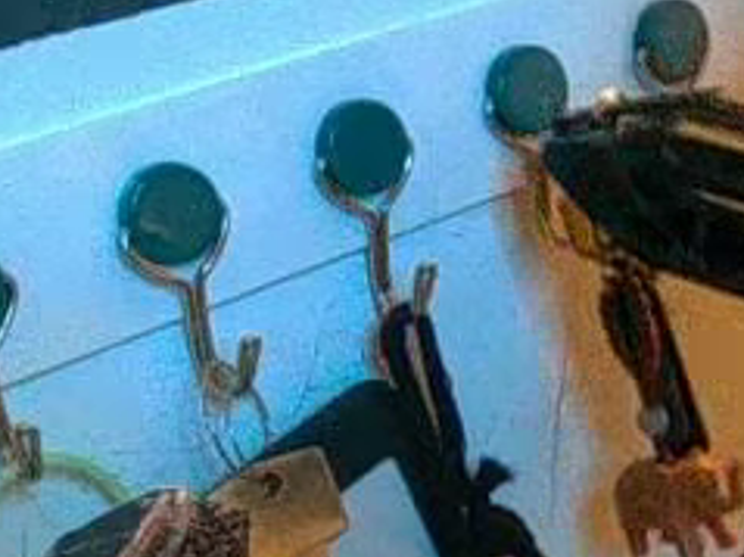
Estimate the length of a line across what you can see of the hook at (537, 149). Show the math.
True size ~ 4.3 cm
Edge pixels: (516, 49), (557, 244)
Size in the image = sqrt((557 - 516)**2 + (244 - 49)**2) = 199 px
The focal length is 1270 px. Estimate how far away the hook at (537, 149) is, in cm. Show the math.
Depth = focal length * true size / size in the image = 1270 * 4.3 / 199 = 27.4 cm
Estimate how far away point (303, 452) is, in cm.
24.7
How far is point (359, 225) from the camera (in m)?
0.260
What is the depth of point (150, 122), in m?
0.238
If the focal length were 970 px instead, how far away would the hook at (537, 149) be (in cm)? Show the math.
Depth = focal length * true size / size in the image = 970 * 4.3 / 199 = 21.0 cm
